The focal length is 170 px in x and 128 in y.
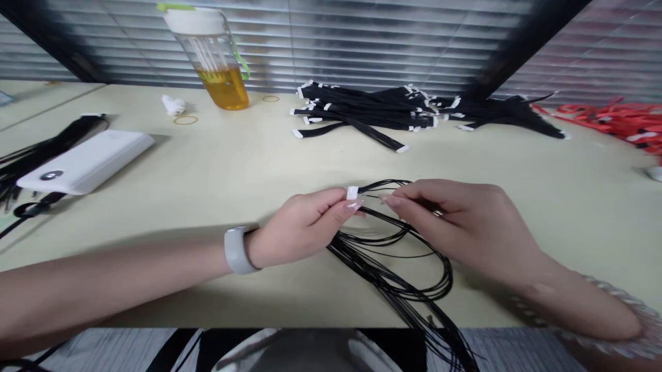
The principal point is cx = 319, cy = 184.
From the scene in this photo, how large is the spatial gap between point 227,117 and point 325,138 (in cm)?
23.2

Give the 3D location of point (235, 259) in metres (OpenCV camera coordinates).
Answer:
(-0.069, 0.082, 0.139)

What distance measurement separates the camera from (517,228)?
104 mm

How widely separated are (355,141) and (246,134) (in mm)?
214

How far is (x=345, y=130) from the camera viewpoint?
1.165 ft

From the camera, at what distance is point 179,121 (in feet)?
1.17

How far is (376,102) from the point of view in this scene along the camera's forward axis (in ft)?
1.25

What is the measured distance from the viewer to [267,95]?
1.523 ft

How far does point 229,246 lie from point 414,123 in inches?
17.44

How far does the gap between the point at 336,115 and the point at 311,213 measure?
322mm

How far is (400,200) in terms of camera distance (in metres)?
0.14

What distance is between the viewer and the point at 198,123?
1.166 ft

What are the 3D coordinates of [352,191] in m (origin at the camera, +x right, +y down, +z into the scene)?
(0.029, 0.009, 0.151)

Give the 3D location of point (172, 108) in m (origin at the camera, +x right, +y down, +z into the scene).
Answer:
(-0.308, -0.212, 0.354)

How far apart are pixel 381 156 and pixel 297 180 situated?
16.4 cm

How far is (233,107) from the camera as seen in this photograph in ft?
1.29

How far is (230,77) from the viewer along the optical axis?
346 millimetres
